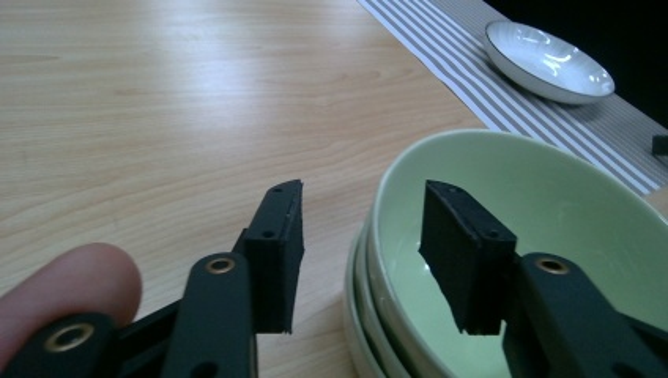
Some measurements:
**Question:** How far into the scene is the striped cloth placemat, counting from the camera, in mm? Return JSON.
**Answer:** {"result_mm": 420}

